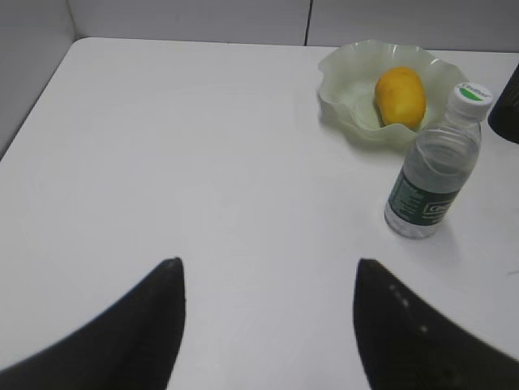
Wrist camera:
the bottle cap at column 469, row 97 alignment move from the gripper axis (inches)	6.4 right, then 0.9 up
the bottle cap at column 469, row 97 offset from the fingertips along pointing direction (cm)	22.3
